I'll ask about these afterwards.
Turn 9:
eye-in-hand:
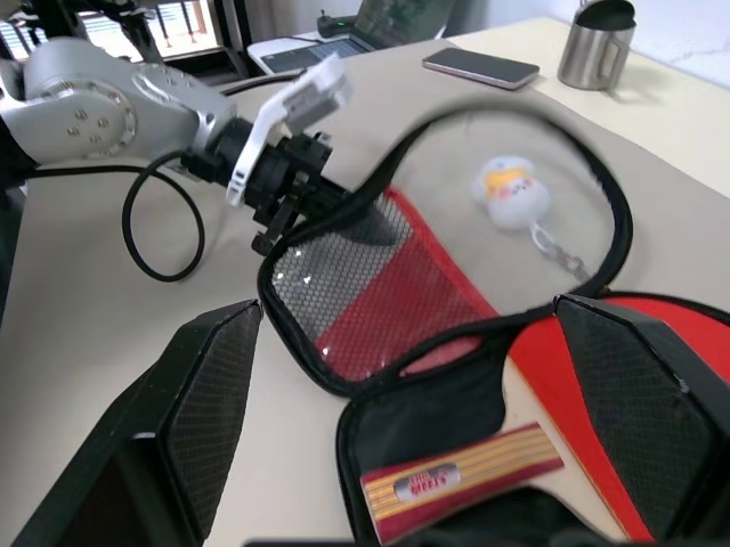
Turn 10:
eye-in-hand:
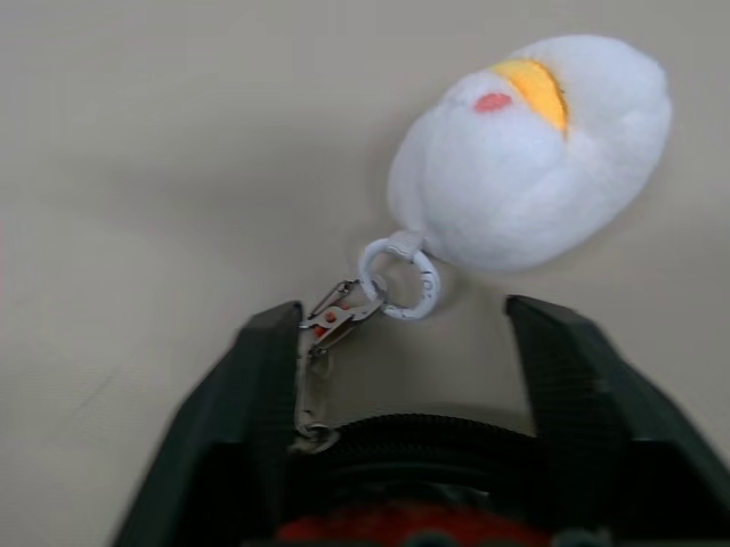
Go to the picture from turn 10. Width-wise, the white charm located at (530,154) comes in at 0.061 m.
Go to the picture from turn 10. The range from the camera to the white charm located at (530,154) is 0.087 m.
